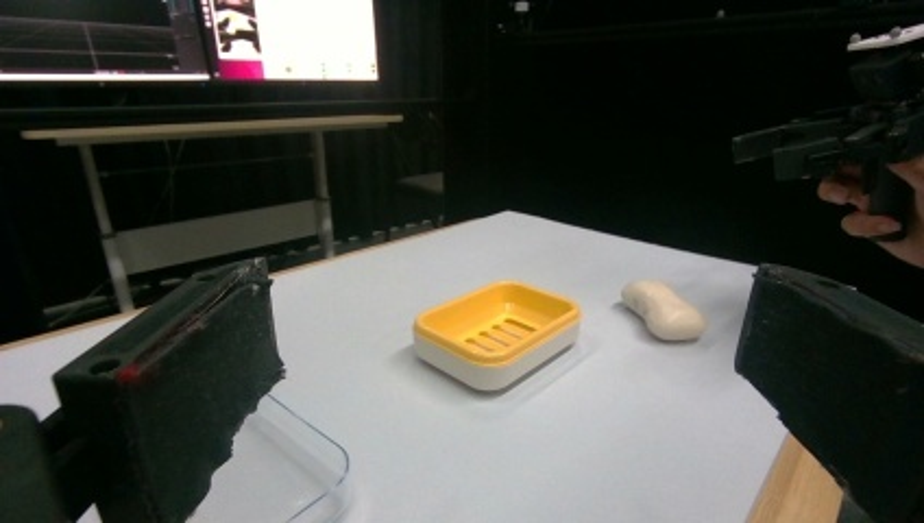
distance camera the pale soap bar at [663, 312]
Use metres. 0.41 m.
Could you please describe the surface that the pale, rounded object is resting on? It is resting on a smooth, white tabletop.
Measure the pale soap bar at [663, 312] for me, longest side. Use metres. 0.09 m.
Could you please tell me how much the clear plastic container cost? I'm sorry, but I can't tell the container's price from the photo.
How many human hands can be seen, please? One human hand can be seen, at the right edge of the photo.
